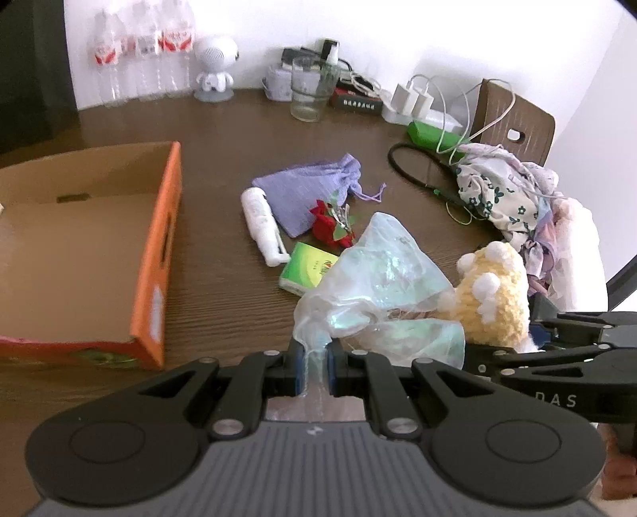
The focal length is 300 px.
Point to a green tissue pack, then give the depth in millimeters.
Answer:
[309,269], 283 millimeters

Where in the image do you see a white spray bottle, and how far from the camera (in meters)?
(263, 223), 0.298 meters

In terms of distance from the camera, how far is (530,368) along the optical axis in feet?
0.351

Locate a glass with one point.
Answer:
(307, 96)

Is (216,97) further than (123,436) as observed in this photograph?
Yes

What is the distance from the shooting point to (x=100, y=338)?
214 millimetres

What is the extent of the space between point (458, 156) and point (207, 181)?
0.480 metres

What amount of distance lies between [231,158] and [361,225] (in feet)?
0.679

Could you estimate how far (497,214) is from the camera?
0.392m

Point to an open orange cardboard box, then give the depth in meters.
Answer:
(159, 255), 0.226 meters

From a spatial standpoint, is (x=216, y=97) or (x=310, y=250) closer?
(x=310, y=250)

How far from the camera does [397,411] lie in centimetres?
6.4

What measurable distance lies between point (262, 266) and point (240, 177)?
14.6cm

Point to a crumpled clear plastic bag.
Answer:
[378,278]

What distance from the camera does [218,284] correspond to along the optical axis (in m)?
0.277

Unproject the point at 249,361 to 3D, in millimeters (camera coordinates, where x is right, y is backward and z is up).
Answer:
(-21, -91, -30)

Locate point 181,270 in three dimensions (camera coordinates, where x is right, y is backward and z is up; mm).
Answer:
(-134, -276, -2)

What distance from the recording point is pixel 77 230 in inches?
10.54

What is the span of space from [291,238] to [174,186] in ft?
0.463

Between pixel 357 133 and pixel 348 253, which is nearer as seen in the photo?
pixel 348 253

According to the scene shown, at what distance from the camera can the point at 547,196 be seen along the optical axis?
0.366 meters

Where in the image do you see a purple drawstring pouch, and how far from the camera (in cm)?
(307, 187), 34.1 cm

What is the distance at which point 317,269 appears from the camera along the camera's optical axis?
0.285 m
